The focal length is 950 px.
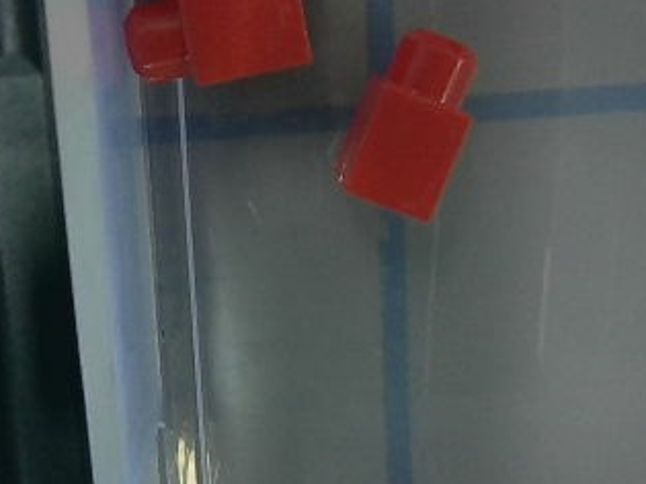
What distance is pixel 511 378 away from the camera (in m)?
0.378

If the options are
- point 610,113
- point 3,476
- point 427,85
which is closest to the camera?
point 3,476

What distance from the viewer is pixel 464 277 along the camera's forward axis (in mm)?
364

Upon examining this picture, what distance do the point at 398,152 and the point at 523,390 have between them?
0.409 feet

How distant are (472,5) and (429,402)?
0.496 ft

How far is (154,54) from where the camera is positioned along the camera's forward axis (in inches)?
11.63

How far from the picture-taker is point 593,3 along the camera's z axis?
1.115 feet

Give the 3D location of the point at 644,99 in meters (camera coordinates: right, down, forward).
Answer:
(0.114, -0.051, 0.352)

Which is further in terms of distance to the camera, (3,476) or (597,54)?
(597,54)

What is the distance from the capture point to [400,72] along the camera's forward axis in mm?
310

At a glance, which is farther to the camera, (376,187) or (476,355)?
(476,355)

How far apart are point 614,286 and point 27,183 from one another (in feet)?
0.858

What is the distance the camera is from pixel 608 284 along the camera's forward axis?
0.371 m

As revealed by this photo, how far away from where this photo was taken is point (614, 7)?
1.119 feet

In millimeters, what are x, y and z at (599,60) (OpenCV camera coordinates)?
(97, -64, 346)

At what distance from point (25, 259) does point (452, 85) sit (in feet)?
0.575

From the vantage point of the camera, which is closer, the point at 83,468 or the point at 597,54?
the point at 83,468

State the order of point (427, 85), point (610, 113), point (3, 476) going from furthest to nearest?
point (610, 113)
point (427, 85)
point (3, 476)

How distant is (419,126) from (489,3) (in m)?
0.062

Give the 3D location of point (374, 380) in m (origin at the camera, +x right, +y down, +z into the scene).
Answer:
(0.019, 0.053, 0.373)

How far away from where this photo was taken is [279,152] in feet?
1.124

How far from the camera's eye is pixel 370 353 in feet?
1.212

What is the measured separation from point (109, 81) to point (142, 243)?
6.9 cm
